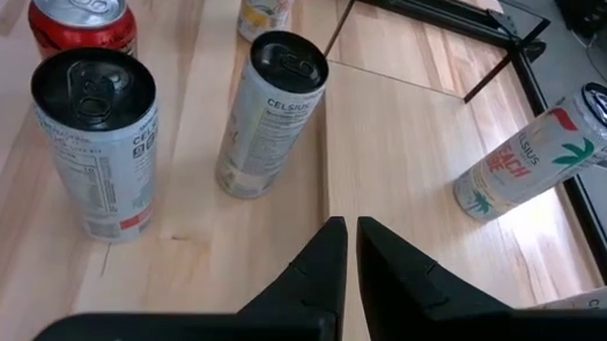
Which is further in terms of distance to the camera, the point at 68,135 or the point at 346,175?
the point at 346,175

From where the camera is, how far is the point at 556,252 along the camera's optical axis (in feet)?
1.504

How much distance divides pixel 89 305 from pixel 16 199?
102 mm

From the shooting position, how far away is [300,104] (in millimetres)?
247

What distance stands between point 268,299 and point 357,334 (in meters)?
0.248

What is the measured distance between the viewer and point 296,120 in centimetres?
26.3

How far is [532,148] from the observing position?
0.992 feet

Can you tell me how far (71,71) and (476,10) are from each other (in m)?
0.699

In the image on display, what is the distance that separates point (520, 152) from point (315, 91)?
19.5 centimetres

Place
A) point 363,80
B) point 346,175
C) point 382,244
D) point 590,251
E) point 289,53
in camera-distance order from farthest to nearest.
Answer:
point 590,251
point 363,80
point 346,175
point 289,53
point 382,244

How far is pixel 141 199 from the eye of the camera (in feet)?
0.849

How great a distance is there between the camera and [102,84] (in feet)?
0.639

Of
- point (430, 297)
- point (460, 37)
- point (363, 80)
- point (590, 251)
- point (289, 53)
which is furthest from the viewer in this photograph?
point (460, 37)

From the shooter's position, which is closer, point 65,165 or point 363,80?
point 65,165

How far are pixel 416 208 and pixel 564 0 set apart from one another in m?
3.650

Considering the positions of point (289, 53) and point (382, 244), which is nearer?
point (382, 244)

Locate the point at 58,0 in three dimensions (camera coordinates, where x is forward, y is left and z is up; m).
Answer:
(0.253, 0.160, 0.111)

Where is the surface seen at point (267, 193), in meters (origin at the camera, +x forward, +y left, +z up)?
(0.370, 0.034, -0.023)

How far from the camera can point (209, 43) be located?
0.446 meters

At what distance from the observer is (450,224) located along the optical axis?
1.205ft

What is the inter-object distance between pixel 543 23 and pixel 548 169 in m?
0.174

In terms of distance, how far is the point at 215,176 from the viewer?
0.359 m

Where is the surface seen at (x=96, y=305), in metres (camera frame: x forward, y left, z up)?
(0.278, 0.150, -0.098)
